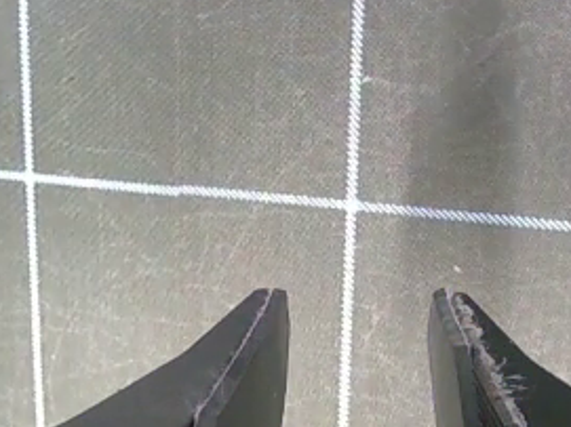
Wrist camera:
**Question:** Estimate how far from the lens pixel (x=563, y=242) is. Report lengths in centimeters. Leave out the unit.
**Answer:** 21.4

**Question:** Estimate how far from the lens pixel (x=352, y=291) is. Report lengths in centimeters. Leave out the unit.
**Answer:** 24.0

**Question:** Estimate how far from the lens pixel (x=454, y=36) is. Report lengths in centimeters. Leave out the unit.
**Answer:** 21.5

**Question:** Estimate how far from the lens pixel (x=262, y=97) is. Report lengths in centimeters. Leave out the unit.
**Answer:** 23.9

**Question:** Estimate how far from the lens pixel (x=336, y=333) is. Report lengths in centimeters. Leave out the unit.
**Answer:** 24.4

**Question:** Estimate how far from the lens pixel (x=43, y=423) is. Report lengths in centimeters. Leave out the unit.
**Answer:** 29.2

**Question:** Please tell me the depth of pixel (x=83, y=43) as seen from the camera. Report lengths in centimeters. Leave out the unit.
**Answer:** 25.8

